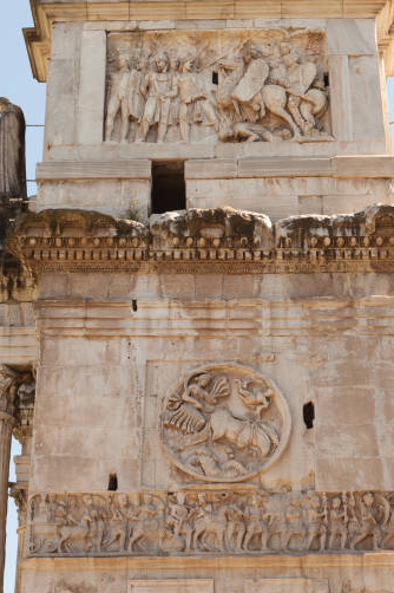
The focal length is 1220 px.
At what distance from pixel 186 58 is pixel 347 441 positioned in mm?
7452

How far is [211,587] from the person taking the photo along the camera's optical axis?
647 inches

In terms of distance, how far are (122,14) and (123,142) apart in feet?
8.23

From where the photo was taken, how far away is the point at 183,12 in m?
21.0

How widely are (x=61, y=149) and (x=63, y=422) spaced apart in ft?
15.9

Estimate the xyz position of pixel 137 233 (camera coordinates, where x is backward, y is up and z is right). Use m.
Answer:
(-18.36, 0.95, -0.90)

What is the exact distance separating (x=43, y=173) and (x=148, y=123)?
2.00m

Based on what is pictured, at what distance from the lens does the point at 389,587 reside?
648 inches

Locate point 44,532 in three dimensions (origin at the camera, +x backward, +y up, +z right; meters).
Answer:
(-16.88, -3.25, -2.11)

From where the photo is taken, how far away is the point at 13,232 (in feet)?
61.1

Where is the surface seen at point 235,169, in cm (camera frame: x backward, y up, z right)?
(-1952, 203, 61)

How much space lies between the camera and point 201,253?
18.4m

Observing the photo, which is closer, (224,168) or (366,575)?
(366,575)

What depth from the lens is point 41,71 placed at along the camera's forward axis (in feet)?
76.2

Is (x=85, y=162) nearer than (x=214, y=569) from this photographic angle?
No

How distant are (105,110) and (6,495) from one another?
6.51 metres

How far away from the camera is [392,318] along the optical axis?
18.2 meters

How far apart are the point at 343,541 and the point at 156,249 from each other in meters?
5.13

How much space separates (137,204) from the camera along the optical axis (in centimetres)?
1927

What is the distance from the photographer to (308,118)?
2025 centimetres
